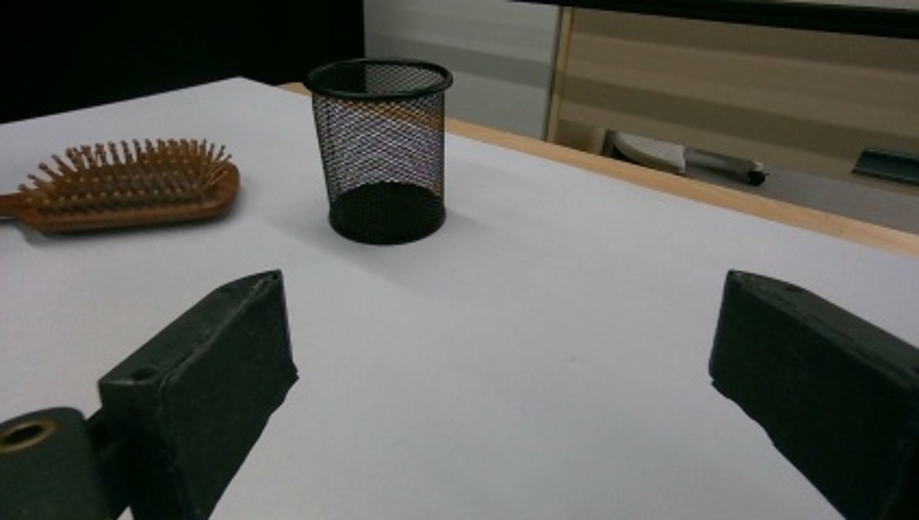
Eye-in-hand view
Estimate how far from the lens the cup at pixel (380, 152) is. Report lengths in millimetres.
Roughly 276 mm from the viewpoint.
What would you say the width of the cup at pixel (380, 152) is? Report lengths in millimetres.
Close to 75 mm.
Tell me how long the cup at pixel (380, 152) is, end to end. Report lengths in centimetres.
It's about 12.5 cm long.
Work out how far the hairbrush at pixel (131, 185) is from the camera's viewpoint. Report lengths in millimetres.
About 321 mm.
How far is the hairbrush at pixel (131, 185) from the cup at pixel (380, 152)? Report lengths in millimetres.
approx 185 mm
